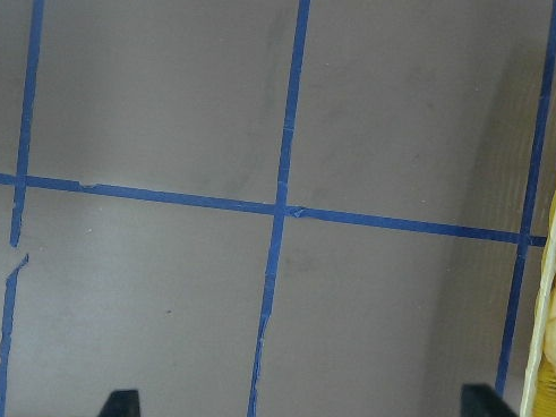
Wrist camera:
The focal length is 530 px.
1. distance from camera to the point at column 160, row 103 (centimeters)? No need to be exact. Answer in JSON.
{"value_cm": 49}
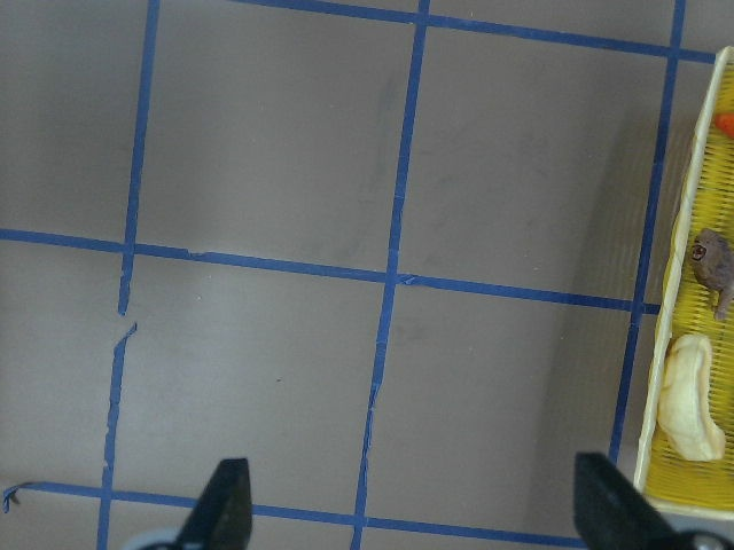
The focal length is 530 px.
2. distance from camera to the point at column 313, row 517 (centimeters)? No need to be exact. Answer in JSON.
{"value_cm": 51}
